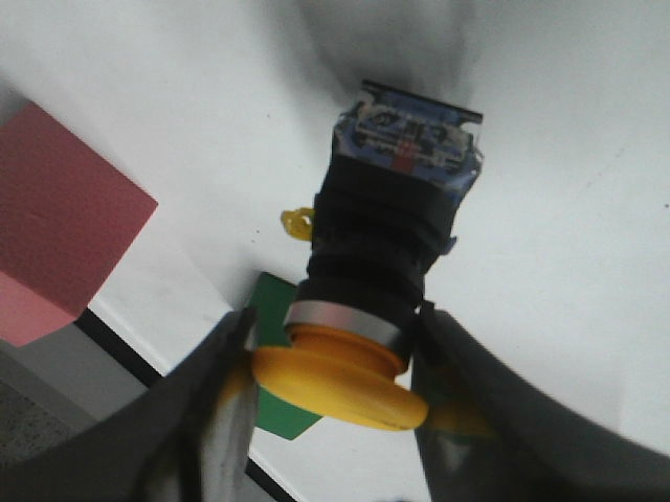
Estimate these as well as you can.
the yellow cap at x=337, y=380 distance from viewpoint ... 9 cm
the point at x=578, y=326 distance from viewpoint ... 20 cm
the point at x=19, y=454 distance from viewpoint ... 26 cm
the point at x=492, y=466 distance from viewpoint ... 7 cm
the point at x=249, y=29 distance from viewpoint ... 15 cm
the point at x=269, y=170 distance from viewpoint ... 19 cm
